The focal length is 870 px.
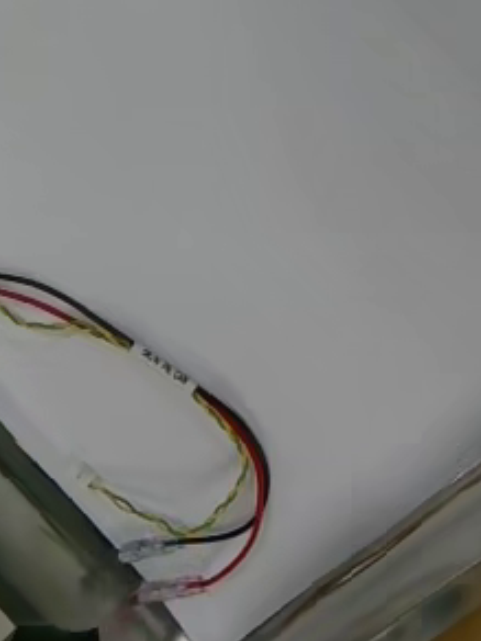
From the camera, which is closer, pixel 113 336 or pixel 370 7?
pixel 370 7

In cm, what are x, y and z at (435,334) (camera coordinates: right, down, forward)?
(5.7, 0.4, 25.0)

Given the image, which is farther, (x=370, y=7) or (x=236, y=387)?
(x=236, y=387)

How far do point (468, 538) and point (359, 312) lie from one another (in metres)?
0.07

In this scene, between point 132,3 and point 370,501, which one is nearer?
point 132,3

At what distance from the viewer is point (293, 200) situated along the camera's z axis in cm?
24.9

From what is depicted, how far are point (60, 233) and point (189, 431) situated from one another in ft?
0.24

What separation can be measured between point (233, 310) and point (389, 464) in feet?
0.22

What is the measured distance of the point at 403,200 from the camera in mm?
241

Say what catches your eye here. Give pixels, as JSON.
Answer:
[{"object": "cable", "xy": [165, 367]}]

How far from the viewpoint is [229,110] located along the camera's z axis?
0.809ft

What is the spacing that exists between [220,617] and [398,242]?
141 mm

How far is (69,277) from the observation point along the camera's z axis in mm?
276

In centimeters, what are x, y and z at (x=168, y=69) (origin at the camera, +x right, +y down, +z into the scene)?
(-2.1, -7.3, 24.8)

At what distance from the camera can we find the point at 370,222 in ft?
0.81

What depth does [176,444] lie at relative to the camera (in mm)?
284

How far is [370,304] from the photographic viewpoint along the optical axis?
25.3 centimetres

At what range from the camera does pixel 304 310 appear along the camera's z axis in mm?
259
